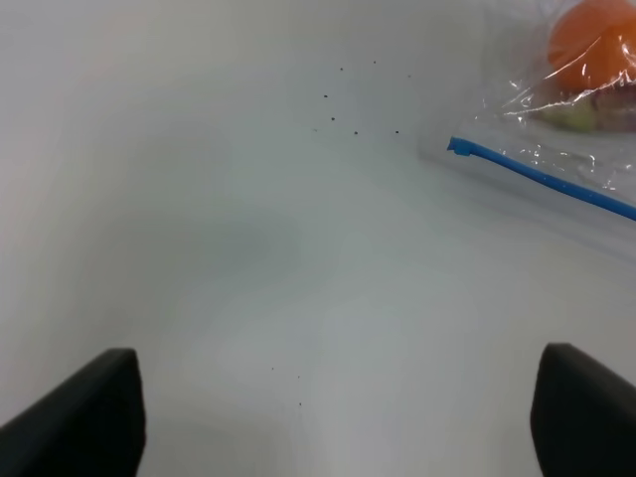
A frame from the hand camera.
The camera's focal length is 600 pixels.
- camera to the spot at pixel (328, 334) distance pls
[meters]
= 0.391
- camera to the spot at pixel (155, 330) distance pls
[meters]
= 0.396
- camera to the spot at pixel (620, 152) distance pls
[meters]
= 0.483
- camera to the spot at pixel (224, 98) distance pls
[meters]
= 0.522
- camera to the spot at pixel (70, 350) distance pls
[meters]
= 0.388
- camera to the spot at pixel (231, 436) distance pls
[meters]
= 0.355
